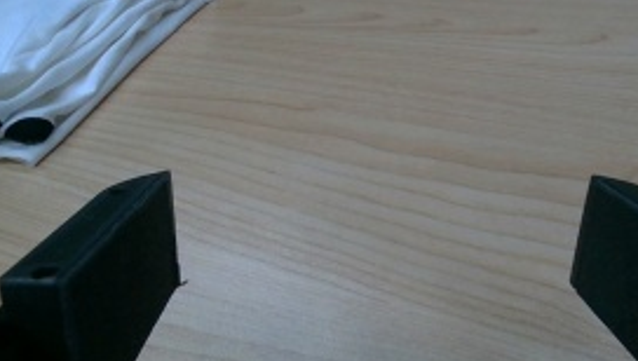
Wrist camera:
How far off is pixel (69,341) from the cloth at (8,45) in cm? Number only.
24.7

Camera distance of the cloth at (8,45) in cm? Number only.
25.9

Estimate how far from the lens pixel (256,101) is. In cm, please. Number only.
24.0

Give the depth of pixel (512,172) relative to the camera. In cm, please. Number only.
18.7

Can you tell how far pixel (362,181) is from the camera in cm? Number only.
19.3

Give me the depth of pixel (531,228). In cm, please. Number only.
16.7

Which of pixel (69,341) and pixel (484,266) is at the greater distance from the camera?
pixel (484,266)

